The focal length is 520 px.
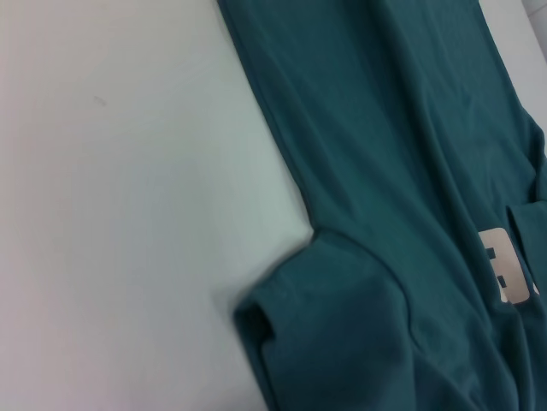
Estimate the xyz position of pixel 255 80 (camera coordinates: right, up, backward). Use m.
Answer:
(-0.007, 0.067, -0.272)

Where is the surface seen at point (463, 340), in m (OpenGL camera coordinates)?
(0.118, -0.079, -0.316)

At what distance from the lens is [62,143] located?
180 mm

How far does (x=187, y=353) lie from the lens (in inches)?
7.21

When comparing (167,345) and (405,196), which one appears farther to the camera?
(405,196)

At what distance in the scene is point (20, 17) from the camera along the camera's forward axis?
187 mm

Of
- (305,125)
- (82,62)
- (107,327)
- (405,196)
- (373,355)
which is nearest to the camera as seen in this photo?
(107,327)

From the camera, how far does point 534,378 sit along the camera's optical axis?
0.346m

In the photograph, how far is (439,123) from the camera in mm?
370

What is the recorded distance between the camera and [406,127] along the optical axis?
36.5cm

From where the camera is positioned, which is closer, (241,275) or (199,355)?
(199,355)

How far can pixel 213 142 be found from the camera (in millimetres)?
233

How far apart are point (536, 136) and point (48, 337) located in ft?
1.858

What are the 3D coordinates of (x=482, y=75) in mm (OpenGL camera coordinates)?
(229, 143, -562)

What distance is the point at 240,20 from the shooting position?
27.8cm

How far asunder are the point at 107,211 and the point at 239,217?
63 millimetres

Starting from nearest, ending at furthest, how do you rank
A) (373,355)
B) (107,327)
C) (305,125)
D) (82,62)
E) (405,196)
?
(107,327) → (82,62) → (373,355) → (305,125) → (405,196)

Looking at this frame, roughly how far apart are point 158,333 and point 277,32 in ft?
0.633

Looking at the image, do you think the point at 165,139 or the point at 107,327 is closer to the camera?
the point at 107,327

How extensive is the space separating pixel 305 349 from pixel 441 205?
0.185 m

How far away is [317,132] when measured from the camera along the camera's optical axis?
280mm

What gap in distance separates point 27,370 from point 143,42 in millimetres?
143

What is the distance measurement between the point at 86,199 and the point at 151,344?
0.176ft
